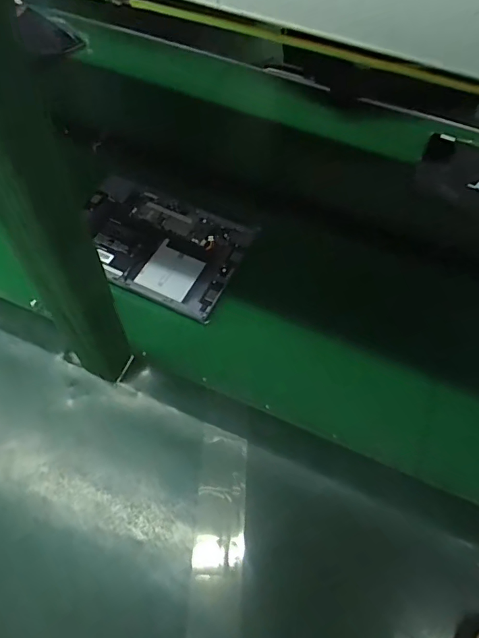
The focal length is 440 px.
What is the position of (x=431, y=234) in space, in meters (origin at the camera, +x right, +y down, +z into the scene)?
(0.356, -0.157, 0.821)

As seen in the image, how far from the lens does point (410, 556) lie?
468 mm

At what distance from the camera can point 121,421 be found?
0.50 metres

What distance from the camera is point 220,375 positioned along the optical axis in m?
0.55

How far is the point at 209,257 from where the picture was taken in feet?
2.03

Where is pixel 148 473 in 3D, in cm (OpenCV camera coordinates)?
(-10.1, 17.2, 49.1)

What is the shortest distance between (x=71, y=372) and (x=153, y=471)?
15.0 centimetres

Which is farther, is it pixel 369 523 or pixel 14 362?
pixel 14 362

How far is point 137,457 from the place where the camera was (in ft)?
1.62

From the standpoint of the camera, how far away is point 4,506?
1.546 ft

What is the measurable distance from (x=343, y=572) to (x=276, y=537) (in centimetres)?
7.6

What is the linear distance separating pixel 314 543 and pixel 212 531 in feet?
0.36

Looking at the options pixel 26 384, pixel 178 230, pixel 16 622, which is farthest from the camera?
pixel 178 230

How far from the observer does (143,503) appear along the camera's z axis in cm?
48.2

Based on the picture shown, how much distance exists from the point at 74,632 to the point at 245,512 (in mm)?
203

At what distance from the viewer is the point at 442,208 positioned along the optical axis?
82.1 cm

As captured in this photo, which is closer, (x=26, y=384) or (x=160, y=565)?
(x=160, y=565)

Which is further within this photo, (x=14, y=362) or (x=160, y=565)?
(x=14, y=362)

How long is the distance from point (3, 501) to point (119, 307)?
251 mm

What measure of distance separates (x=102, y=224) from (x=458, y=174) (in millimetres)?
605

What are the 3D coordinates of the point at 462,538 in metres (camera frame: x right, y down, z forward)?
(0.239, 0.236, 0.475)

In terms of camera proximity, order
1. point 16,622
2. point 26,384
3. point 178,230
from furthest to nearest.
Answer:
point 178,230 > point 26,384 > point 16,622

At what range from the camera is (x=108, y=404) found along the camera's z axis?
50.9cm
